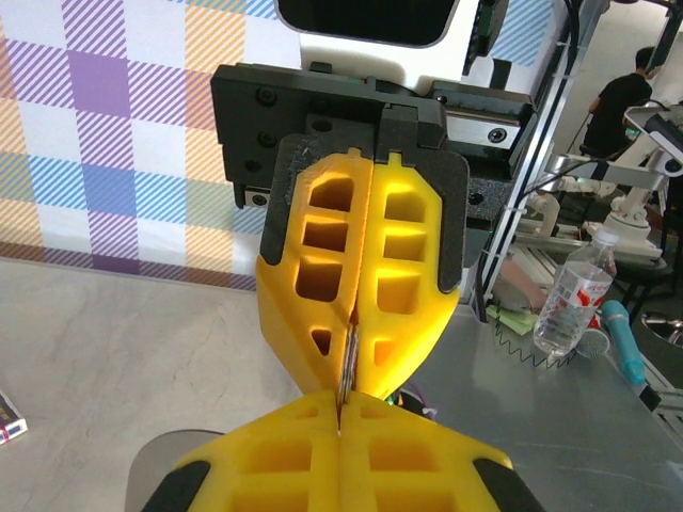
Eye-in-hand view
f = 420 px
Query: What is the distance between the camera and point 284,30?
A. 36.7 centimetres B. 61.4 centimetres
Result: B. 61.4 centimetres
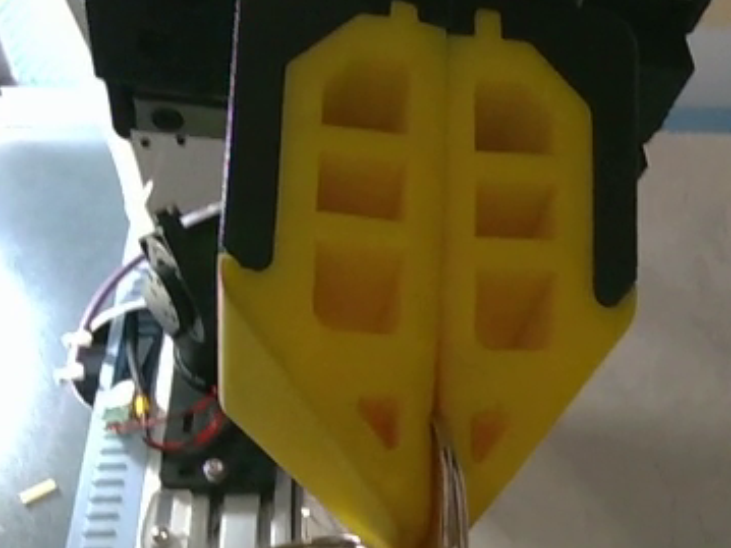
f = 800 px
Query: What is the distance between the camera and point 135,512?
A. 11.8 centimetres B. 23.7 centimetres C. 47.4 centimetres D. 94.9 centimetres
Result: C. 47.4 centimetres
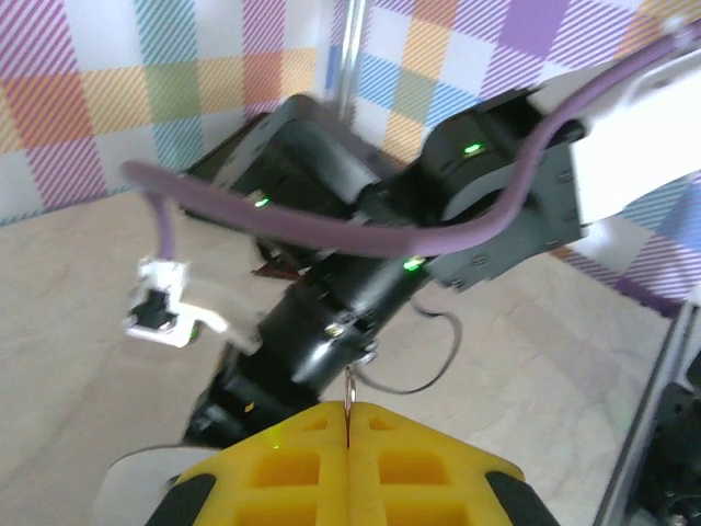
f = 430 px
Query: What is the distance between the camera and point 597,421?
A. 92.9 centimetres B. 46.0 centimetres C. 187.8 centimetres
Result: B. 46.0 centimetres
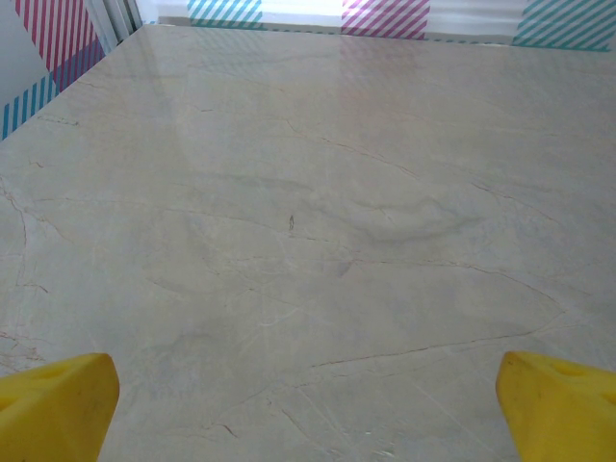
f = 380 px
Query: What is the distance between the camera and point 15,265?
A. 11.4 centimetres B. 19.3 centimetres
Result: B. 19.3 centimetres
